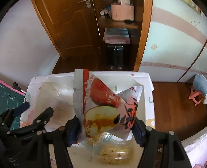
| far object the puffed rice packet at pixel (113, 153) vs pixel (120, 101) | puffed rice packet at pixel (113, 153) |
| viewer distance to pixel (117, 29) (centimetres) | 82 |
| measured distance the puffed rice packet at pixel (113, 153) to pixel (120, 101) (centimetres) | 17 |
